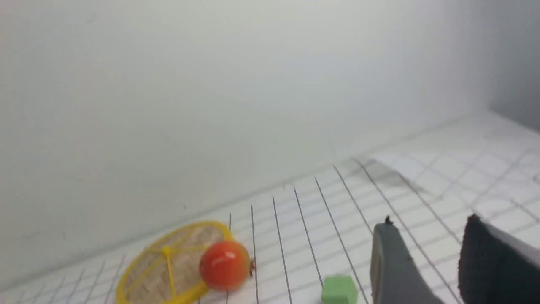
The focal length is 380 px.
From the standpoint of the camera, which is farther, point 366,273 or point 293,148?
point 293,148

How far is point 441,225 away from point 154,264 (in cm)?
47.5

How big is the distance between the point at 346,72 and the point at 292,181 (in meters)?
0.240

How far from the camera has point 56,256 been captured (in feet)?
2.667

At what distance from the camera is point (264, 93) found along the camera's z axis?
73.5cm

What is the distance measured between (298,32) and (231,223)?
0.380 meters

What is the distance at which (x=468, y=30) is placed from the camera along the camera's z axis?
2.426ft

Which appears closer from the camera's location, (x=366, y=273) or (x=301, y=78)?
(x=366, y=273)

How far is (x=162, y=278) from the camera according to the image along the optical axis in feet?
2.090

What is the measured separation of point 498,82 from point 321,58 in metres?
0.374

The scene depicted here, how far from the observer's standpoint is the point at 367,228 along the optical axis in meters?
0.568

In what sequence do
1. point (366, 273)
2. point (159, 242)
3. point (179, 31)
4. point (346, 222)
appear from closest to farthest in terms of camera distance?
point (366, 273) → point (346, 222) → point (179, 31) → point (159, 242)

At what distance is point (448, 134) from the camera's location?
674 millimetres

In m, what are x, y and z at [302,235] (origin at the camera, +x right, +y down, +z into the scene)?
(0.040, 0.124, 0.618)

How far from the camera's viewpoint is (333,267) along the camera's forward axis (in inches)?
20.97

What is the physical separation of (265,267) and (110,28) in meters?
0.469

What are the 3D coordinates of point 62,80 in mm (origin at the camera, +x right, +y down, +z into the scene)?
(-374, -137, 666)

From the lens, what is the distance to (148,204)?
0.795 m

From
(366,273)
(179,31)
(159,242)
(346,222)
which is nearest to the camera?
(366,273)

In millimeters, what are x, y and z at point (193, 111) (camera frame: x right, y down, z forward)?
(-160, -91, 727)

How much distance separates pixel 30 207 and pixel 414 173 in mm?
725

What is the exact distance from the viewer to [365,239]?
1.810 ft
